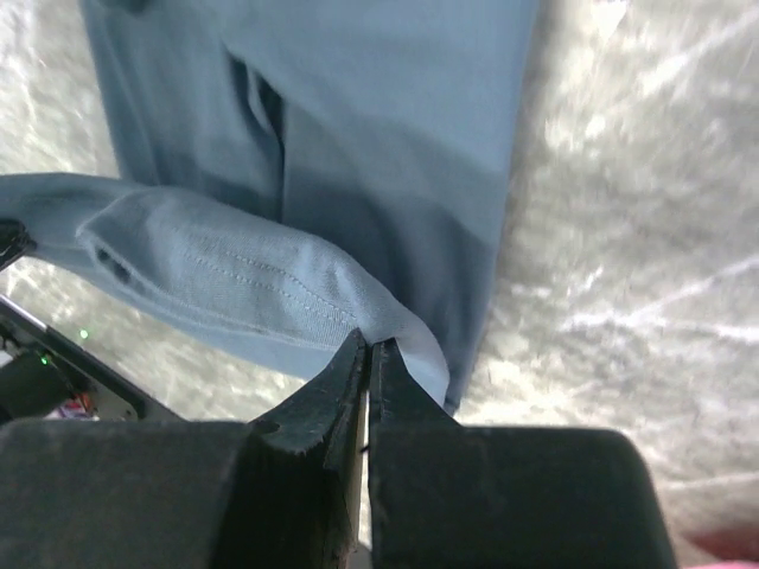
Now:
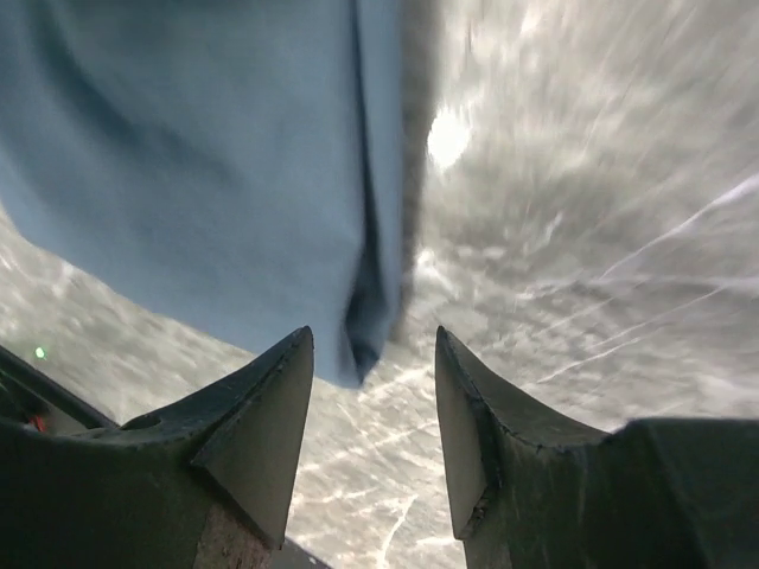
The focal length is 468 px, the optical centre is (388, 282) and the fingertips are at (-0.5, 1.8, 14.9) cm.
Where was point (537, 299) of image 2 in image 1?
[573, 332]
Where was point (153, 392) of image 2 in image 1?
[204, 379]
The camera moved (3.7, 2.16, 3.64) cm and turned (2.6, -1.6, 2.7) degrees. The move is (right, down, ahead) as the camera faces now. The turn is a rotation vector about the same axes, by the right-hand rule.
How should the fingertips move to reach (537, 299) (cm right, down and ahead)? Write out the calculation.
Same point in image 1: (573, 332)
Lens distortion: small
Without the rotation = (573, 332) rotated by (-2.6, 1.6, -2.7) degrees = (592, 345)
Parallax in x = 592 - 537 = 55 px
Pixels from centre = 592 - 388 = 204 px
Depth = (focal length * move right - pixels from centre * move ahead) / parallax = (468 * 3.7 - 204 * 3.64) / 55 = (1731.6 - 742.56) / 55 = 989.04 / 55 = 18.0 cm
Right of the camera = (x - centre x) * depth / focal length = (537 - 388) * 18.0 / 468 = 5.7 cm
Down from the camera = (y - centre y) * depth / focal length = (299 - 282) * 18.0 / 468 = 0.7 cm
Offset = (right, down, depth) - fingertips = (5.7, 0.7, 18.0) - (-0.5, 1.8, 14.9) = (6.2, -1.1, 3.1) cm
Between the fingers? no
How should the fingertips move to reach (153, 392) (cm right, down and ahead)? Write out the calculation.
Same point in image 1: (204, 379)
Lens distortion: small
Without the rotation = (204, 379) rotated by (-2.6, 1.6, -2.7) degrees = (222, 409)
Parallax in x = 222 - 153 = 69 px
Pixels from centre = 222 - 388 = -166 px
Depth = (focal length * move right - pixels from centre * move ahead) / parallax = (468 * 3.7 - (-166) * 3.64) / 69 = (1731.6 - (-604.24)) / 69 = 2335.84 / 69 = 33.9 cm
Right of the camera ≈ -17.3 cm
Down from the camera ≈ 8.1 cm
Offset = (right, down, depth) - fingertips = (-17.3, 8.1, 33.9) - (-0.5, 1.8, 14.9) = (-16.8, 6.3, 19.0) cm
Between the fingers? no
